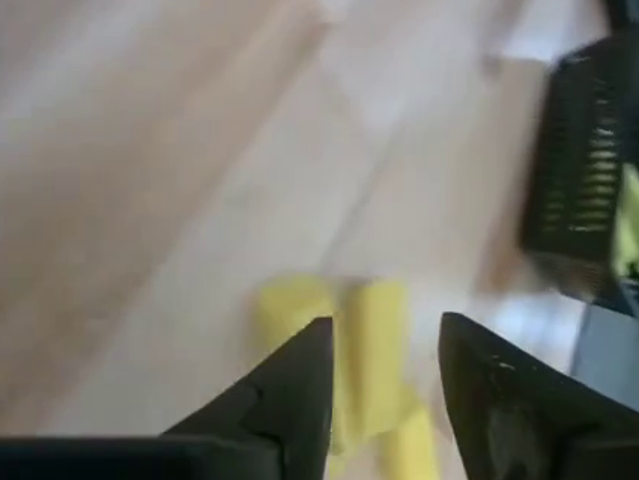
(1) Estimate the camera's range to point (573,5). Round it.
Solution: 13 inches.
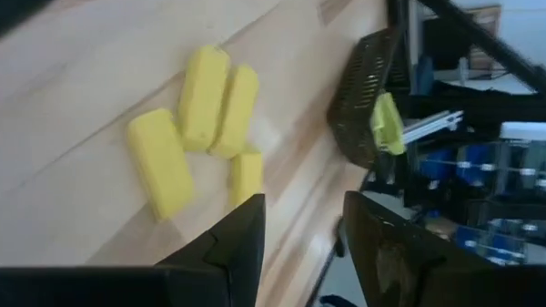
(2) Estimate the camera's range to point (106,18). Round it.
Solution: 5 inches.
